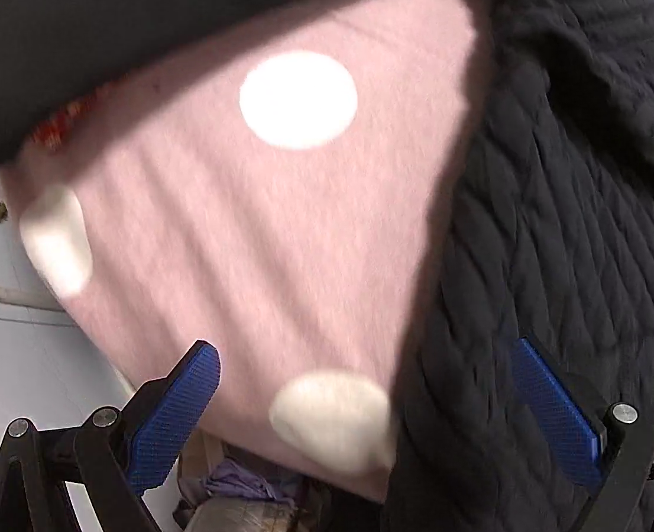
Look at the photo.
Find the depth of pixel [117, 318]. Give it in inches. 7 inches.
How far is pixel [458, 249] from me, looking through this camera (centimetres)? 17 centimetres.
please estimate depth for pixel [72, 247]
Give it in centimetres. 19 centimetres.
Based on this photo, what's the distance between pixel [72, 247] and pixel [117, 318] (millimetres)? 59 millimetres.
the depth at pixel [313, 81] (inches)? 8 inches.
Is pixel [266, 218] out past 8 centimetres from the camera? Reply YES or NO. YES.
